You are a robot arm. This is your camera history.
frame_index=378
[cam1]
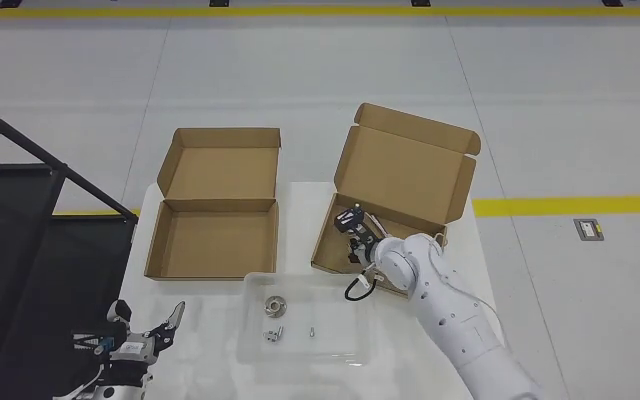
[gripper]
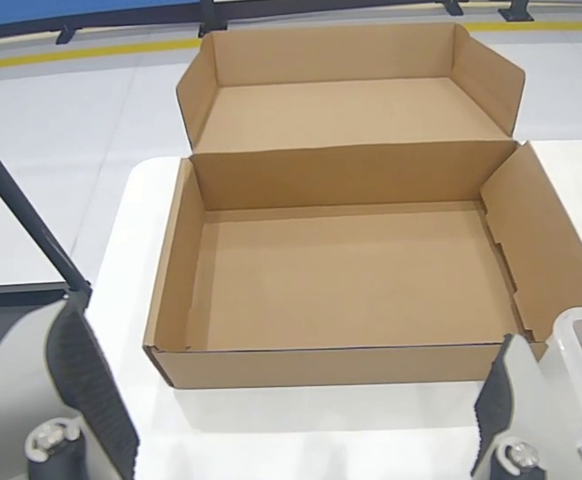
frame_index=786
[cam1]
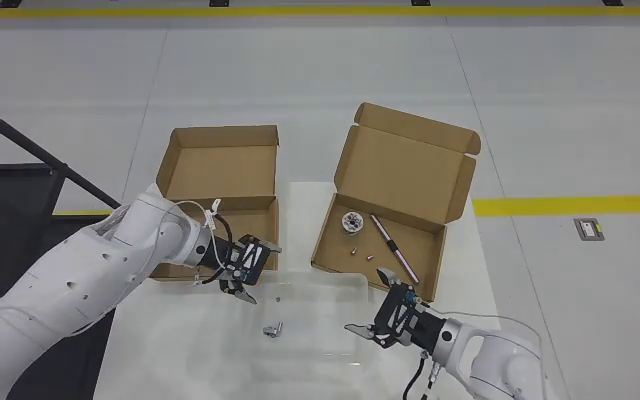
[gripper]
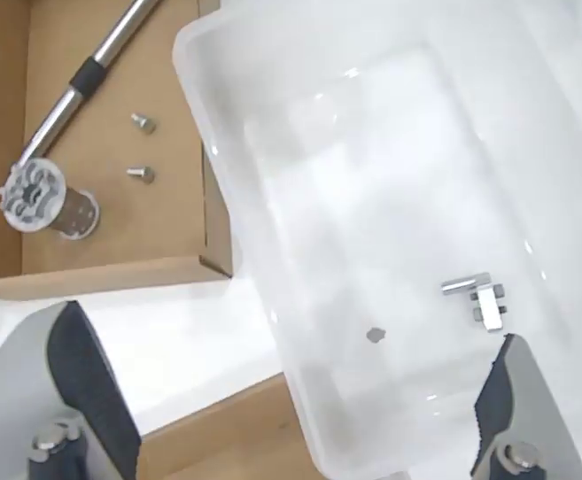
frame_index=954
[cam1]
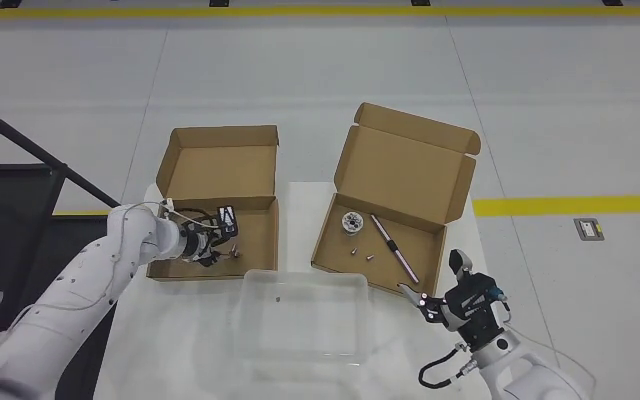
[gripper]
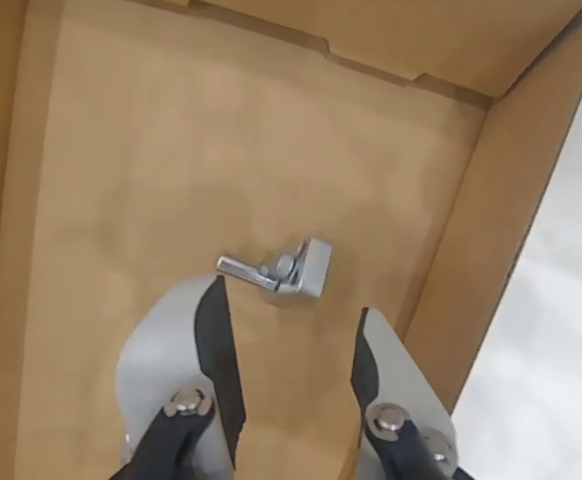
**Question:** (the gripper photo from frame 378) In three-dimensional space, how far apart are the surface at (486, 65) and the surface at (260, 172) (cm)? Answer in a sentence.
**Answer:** A straight line from the surface at (486, 65) to the surface at (260, 172) would be 26.7 cm long.

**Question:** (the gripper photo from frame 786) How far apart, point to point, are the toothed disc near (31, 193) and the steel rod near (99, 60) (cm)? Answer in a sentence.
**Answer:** Taking depth into account, the toothed disc near (31, 193) and the steel rod near (99, 60) are 14.9 cm apart.

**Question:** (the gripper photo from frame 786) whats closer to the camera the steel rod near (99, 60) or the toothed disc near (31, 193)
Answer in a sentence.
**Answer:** Between the toothed disc near (31, 193) and the steel rod near (99, 60), the nearer to the camera turns out to be the toothed disc.

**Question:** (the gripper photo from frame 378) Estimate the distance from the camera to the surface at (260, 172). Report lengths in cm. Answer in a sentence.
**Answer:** The distance between the lens and the surface at (260, 172) is 40.6 cm.

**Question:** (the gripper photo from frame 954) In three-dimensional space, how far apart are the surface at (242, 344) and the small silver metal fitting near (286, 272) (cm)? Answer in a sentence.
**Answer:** A string stretched from the surface at (242, 344) to the small silver metal fitting near (286, 272) would measure 4.2 cm.

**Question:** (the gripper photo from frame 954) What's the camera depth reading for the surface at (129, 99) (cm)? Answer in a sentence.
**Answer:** The camera sees the surface at (129, 99) at a depth of 18.5 cm.

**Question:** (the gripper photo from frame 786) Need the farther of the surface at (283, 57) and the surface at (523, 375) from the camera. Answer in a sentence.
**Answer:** Of the two, the surface at (283, 57) and the surface at (523, 375), the farther is the surface at (283, 57).

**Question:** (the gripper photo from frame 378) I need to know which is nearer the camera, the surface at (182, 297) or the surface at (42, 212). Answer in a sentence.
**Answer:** Between the surface at (182, 297) and the surface at (42, 212), the one that comes first in depth is the surface at (182, 297).

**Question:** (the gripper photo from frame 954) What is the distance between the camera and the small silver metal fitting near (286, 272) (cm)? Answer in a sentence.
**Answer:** Measured from the camera, the small silver metal fitting near (286, 272) is 18.6 cm away.

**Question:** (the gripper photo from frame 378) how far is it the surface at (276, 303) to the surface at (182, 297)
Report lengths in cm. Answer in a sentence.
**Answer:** The vector from the surface at (276, 303) to the surface at (182, 297) has a length of 8.1 cm.

